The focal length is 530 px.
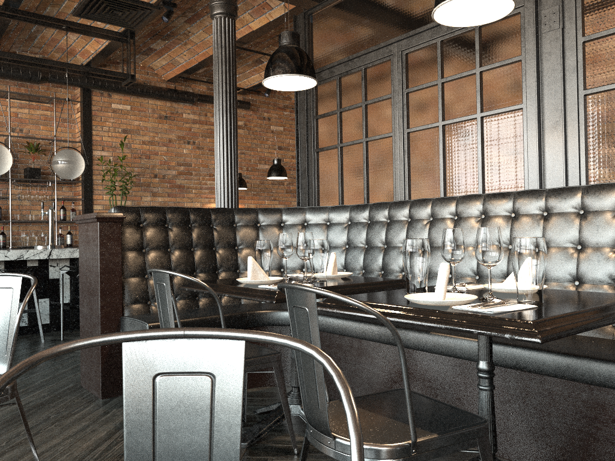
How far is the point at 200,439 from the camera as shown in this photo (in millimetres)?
726

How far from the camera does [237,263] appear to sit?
3938mm

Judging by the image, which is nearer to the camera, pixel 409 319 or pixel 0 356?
pixel 409 319

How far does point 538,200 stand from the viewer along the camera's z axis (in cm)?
276

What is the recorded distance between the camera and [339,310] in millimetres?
1832

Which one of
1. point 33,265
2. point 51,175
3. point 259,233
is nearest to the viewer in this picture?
point 259,233

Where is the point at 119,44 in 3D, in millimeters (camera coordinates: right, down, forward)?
(-2402, -2379, 6817)

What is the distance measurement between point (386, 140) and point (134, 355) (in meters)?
3.68

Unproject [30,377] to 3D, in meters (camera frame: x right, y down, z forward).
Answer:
(-2.00, 1.06, 3.85)

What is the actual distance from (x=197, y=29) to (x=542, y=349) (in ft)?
19.9

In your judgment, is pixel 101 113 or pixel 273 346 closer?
pixel 273 346

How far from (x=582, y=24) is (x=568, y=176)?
0.86 metres

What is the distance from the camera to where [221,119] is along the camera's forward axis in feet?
14.8

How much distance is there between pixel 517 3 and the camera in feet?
10.8

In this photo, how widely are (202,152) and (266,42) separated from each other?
2.26 metres

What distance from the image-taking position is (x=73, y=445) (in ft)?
8.36

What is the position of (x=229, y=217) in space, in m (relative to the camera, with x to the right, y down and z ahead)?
(-0.58, -0.10, 3.99)

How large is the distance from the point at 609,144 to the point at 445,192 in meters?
1.11

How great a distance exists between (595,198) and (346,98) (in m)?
2.48

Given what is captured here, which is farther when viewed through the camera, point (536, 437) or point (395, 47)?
point (395, 47)

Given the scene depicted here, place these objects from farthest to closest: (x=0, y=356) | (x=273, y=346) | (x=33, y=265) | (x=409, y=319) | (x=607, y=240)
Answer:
(x=33, y=265), (x=273, y=346), (x=607, y=240), (x=0, y=356), (x=409, y=319)

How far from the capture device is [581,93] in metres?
3.02

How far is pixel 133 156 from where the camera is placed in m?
8.09
